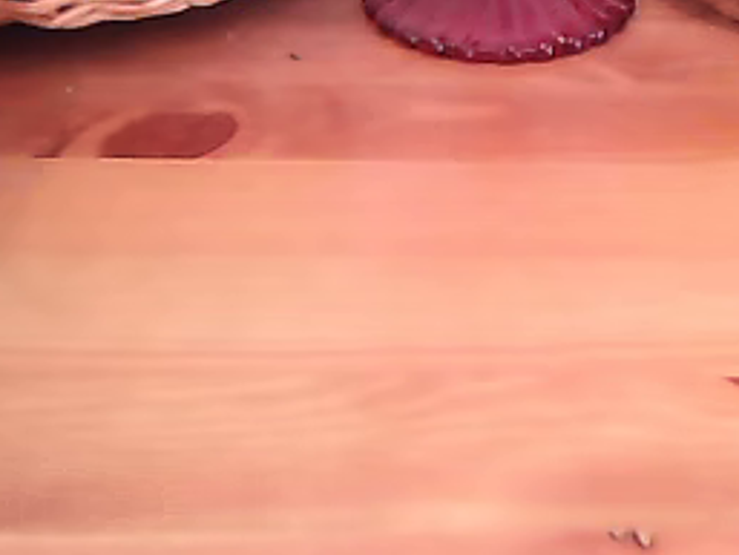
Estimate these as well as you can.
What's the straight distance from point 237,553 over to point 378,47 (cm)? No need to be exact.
24 centimeters

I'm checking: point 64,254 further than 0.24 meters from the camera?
yes

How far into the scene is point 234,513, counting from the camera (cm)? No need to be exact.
29 centimeters

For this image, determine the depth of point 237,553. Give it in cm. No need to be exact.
28 centimeters

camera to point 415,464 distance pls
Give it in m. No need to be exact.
0.29 meters

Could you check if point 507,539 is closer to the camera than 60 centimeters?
yes

